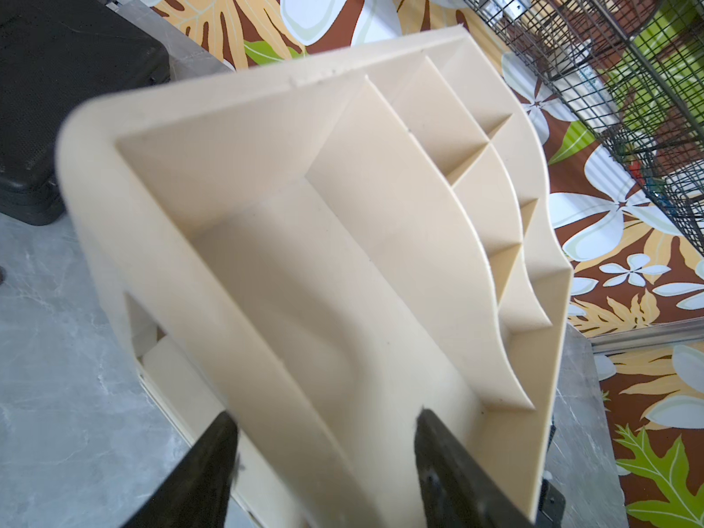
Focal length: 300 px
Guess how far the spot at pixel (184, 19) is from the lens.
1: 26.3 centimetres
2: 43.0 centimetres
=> 2
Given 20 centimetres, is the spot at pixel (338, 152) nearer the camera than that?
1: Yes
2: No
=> 1
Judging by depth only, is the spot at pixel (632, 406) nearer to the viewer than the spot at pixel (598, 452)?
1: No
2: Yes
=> 1
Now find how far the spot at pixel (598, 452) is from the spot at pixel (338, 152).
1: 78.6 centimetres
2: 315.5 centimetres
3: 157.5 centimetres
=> 1
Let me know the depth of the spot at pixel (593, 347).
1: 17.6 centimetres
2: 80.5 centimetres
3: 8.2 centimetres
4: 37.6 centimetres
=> 2
